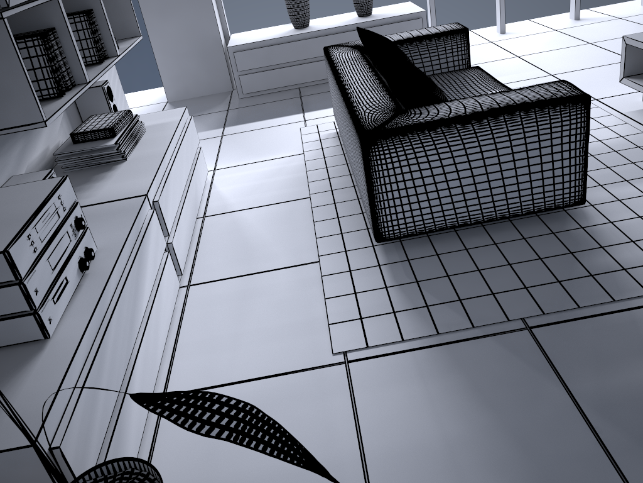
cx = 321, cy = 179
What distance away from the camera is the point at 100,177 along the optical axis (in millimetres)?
2393

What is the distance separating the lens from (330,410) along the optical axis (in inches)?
64.4

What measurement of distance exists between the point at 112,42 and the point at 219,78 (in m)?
2.05

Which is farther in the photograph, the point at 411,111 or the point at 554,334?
the point at 411,111

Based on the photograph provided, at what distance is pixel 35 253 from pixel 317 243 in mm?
1275

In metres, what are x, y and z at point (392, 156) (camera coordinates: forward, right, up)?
(2.10, 0.27, 0.09)

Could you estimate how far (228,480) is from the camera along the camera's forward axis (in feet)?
4.87

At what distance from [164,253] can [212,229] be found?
1.80ft

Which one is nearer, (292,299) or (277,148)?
(292,299)

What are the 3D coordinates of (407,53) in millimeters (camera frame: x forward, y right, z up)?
(3369, 522, 766)

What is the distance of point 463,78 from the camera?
3.24m

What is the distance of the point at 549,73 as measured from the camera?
13.2 ft

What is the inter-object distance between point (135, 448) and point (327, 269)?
0.99 m

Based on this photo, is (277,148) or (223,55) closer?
(277,148)

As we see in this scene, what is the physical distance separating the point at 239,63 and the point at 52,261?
3330mm

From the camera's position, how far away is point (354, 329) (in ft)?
6.32

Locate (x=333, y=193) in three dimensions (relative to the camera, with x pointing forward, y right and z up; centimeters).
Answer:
(288, 6, -7)

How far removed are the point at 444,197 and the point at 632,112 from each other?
1.68 metres

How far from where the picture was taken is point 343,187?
292 centimetres

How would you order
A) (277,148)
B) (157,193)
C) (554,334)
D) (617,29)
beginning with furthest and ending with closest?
(617,29), (277,148), (157,193), (554,334)

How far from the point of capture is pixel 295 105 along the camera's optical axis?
4.34m

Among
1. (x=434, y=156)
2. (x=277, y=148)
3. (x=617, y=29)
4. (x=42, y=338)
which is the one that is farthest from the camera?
(x=617, y=29)

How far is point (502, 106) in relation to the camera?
2.08 metres
